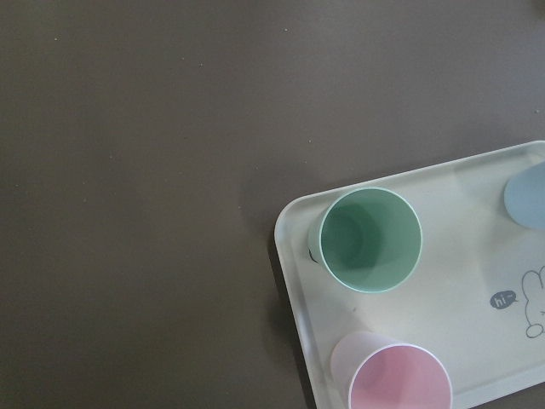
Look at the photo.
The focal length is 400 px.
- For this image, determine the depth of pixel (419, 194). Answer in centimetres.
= 37.8
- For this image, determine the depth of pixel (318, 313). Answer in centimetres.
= 35.7
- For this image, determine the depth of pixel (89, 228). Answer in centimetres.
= 33.7
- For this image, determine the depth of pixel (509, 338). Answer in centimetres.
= 38.0
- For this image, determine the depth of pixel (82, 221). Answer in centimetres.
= 33.7
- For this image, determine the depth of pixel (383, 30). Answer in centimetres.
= 38.7
